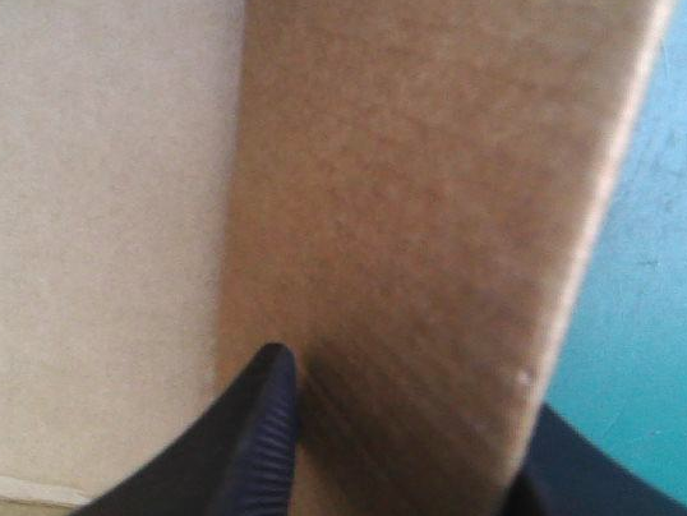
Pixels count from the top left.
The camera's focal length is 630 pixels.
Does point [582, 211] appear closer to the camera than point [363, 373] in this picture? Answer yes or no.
Yes
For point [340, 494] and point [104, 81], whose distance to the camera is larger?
Point [104, 81] is the farther one.
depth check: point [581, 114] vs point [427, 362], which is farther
That would be point [427, 362].
